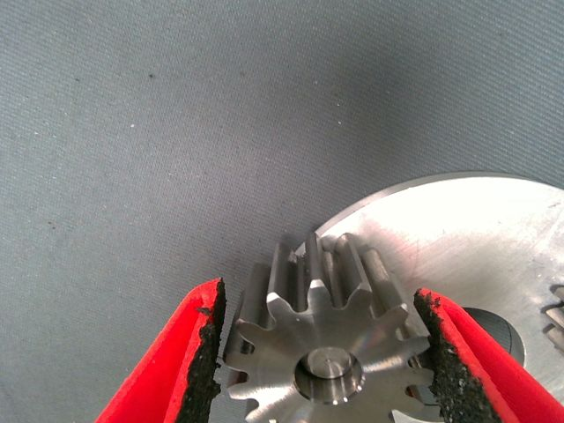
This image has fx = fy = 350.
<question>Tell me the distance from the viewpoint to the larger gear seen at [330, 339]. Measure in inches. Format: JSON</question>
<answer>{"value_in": 2.9}</answer>
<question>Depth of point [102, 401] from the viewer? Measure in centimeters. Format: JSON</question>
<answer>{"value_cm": 13.6}</answer>
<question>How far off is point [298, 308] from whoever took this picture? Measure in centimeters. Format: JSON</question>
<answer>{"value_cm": 7.4}</answer>
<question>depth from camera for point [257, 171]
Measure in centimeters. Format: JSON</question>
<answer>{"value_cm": 10.4}</answer>
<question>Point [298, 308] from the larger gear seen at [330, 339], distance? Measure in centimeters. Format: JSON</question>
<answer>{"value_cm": 1.0}</answer>
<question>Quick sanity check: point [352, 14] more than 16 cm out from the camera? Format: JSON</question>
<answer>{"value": false}</answer>
